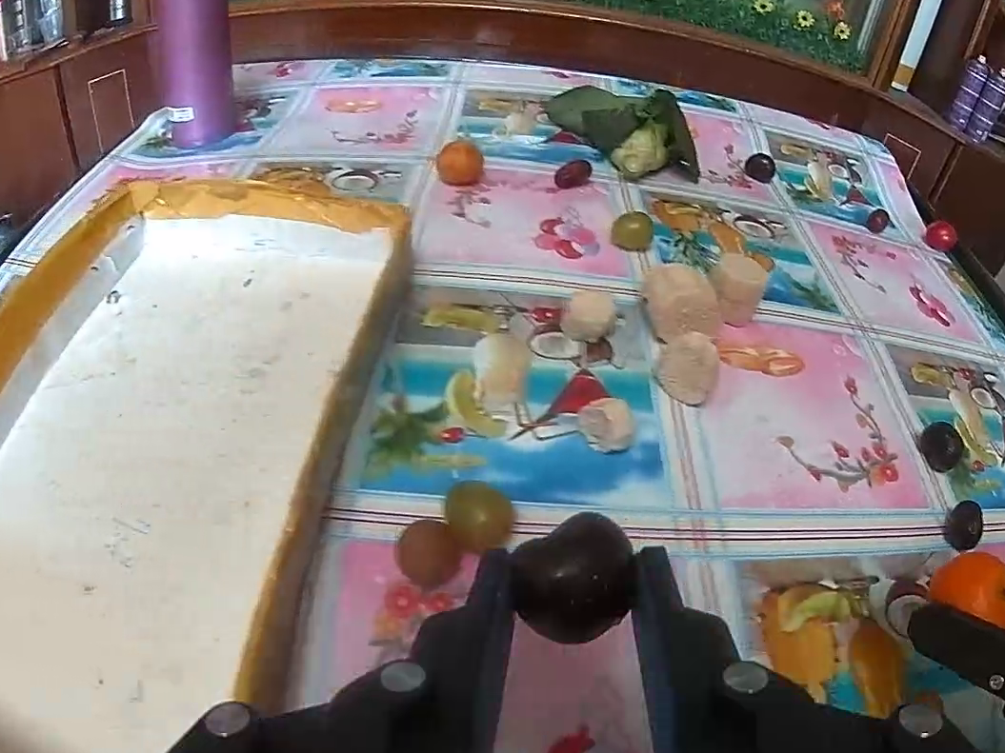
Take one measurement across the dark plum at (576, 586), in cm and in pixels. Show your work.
Physical size ~ 2.3 cm
Opposite edges: (548, 534), (602, 634)
Apparent size = sqrt((602 - 548)**2 + (634 - 534)**2) = 114 px
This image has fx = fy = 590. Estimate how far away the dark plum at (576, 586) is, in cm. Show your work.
Depth = focal length * physical size / apparent size = 590 * 2.3 / 114 = 11.9 cm
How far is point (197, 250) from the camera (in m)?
0.277
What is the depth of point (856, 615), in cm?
20.6
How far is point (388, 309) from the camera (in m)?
0.248
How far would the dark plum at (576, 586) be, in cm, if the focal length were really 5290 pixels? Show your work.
Depth = focal length * physical size / apparent size = 5290 * 2.3 / 114 = 106.7 cm
